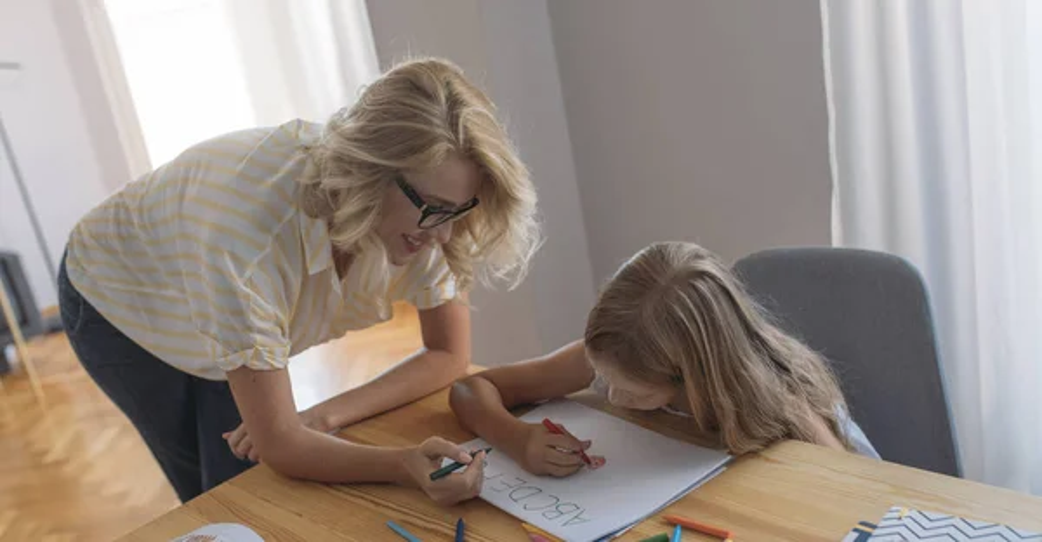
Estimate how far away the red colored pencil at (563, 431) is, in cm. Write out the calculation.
Opposite edges: (543, 419), (592, 462)
Actual span parallel to the image plane: about 8.3 cm
Apparent span = sqrt((592 - 543)^2 + (462 - 419)^2) = 65 px
Focal length: about 830 px
Distance = focal length * actual span / apparent span = 830 * 8.3 / 65 = 106.0 cm
